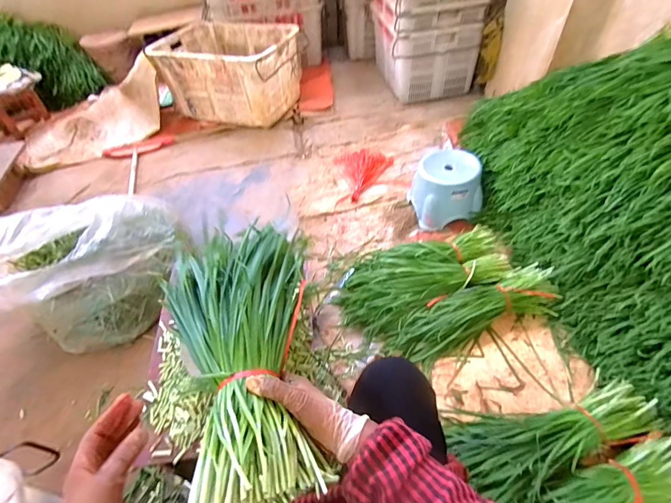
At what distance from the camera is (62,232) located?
0.97 metres

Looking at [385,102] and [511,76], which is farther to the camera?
[385,102]

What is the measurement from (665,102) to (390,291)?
71.0 centimetres

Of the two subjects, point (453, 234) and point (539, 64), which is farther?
point (539, 64)

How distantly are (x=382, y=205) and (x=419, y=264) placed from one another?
0.36 m

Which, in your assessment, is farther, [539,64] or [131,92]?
[131,92]

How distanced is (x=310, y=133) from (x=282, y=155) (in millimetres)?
197

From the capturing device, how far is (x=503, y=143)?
3.625ft

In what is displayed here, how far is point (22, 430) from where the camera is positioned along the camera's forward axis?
33.71 inches

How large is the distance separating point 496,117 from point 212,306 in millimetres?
1086

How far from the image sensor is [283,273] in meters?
0.54

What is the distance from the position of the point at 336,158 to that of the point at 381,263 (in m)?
0.65

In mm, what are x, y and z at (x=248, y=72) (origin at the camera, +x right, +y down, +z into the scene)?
(-364, -751, 1479)

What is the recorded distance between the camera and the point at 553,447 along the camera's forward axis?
0.70 meters

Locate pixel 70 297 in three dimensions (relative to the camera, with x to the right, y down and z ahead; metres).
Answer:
(-0.710, 0.124, 0.948)

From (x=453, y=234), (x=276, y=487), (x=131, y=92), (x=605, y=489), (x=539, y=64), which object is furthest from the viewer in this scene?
(x=131, y=92)

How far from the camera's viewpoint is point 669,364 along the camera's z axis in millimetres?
701

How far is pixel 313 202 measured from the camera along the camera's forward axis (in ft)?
4.51

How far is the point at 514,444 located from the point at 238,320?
63.9 centimetres

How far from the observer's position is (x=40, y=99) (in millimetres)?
1782

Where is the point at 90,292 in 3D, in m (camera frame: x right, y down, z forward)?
(-0.662, 0.112, 0.956)

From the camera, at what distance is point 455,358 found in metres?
0.93

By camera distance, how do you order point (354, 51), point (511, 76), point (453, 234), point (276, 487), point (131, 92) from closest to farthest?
point (276, 487), point (453, 234), point (511, 76), point (131, 92), point (354, 51)
